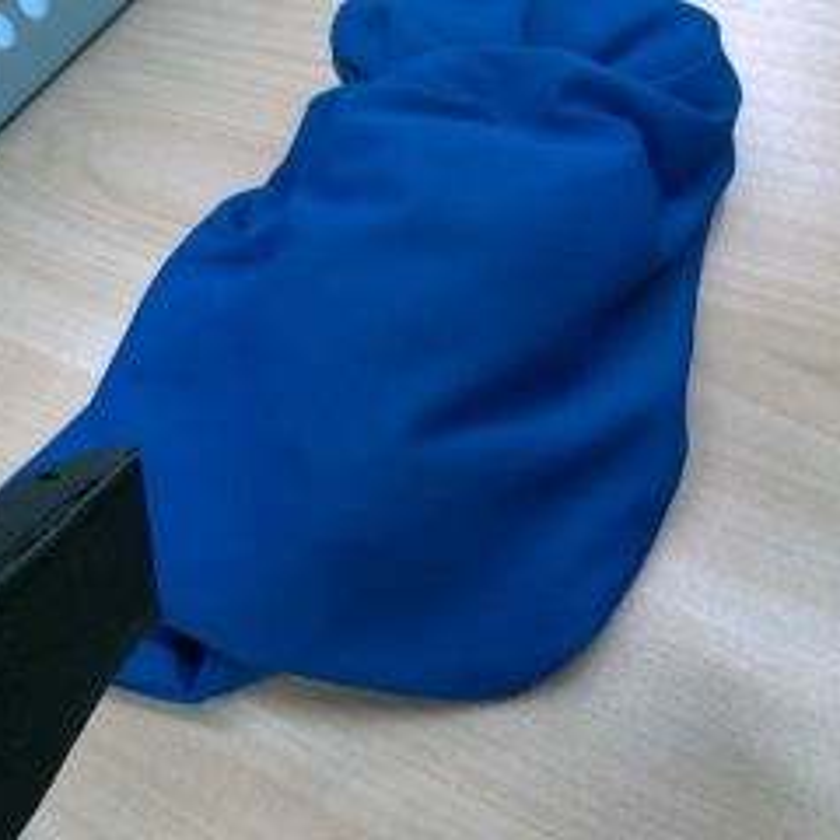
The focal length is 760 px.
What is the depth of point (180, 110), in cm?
22.6
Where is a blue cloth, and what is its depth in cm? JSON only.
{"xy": [393, 390], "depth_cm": 12.7}
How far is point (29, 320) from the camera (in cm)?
19.1
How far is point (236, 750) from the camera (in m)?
0.14
